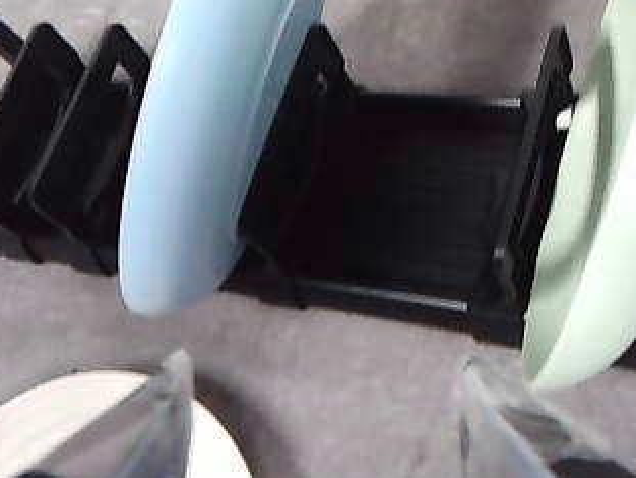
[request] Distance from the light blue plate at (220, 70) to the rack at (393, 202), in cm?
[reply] 16.5 centimetres.
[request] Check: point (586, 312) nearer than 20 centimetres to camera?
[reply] No.
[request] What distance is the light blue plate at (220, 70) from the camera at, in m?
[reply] 0.289 metres.
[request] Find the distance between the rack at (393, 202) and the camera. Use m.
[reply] 0.436 metres.
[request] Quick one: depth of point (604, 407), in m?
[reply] 0.361 metres.
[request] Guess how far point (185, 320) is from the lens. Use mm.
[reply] 462 millimetres.
